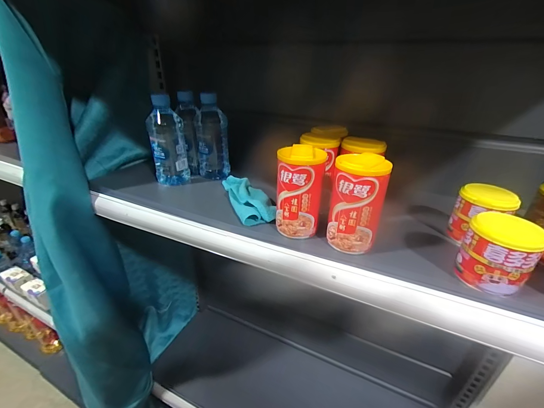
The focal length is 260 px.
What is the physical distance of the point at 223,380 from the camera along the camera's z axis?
2.882 ft

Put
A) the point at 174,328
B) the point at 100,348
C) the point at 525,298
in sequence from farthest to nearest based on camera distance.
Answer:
the point at 174,328, the point at 100,348, the point at 525,298

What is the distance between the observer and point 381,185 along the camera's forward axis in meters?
0.31

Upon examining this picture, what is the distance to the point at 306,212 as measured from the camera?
0.36 metres

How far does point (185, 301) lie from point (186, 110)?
725 mm

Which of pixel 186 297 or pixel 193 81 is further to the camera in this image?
pixel 186 297

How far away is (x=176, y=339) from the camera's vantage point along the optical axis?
94.0 cm

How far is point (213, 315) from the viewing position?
3.317ft

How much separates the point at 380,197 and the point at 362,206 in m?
0.03

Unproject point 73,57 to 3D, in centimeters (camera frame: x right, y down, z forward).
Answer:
(-36.9, -27.2, 48.7)

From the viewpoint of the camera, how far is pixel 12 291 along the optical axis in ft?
3.47

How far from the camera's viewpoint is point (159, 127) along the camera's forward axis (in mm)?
500

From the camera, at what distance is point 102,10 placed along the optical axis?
50.5 centimetres

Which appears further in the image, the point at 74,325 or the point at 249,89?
the point at 249,89

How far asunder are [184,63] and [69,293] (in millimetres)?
608

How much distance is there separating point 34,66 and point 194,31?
371 millimetres

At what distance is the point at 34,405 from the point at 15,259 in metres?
0.72

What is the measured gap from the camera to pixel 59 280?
570 mm

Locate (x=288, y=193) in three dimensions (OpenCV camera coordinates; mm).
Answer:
(22, -14, 351)

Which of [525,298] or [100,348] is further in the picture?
[100,348]

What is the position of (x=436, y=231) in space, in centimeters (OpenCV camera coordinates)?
(24.7, 4.2, 39.4)

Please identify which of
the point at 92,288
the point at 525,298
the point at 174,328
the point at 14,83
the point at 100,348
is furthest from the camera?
the point at 174,328

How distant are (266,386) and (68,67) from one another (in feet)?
3.40
